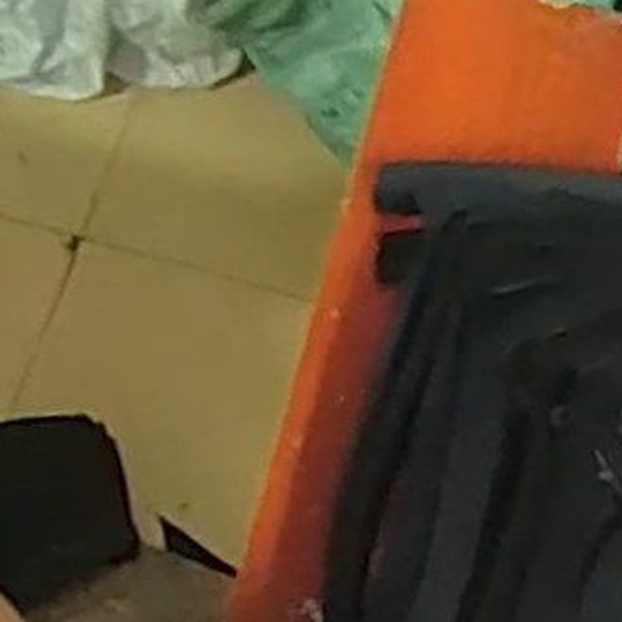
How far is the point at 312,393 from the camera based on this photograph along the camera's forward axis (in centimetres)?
55.4

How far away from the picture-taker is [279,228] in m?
1.601

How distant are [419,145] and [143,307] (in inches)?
41.16

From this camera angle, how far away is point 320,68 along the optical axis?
4.553 feet

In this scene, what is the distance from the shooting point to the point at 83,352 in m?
1.599

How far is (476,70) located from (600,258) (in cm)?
10.5

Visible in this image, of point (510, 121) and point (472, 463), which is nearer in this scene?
point (472, 463)

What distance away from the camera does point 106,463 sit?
140.6cm

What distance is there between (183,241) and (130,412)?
20.0 centimetres

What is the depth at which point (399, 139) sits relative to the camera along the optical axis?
577 mm

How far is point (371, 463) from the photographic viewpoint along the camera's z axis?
21.09 inches

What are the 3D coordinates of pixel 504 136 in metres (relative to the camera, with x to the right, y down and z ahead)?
(0.083, -0.075, 0.588)

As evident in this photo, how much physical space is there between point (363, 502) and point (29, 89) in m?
1.195

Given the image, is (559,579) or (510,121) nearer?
(559,579)

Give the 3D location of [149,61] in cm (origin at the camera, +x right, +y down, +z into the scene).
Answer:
(-18.9, -29.2, 161.5)

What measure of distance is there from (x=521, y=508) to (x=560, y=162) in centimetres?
14.9

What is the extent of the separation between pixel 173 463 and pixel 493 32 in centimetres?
102.4

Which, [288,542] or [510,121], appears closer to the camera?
[288,542]

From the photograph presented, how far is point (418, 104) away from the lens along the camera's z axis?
0.583 meters

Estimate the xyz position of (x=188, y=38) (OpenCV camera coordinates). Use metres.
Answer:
(-0.139, -0.309, 1.565)

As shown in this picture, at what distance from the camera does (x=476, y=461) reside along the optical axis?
52.8 cm
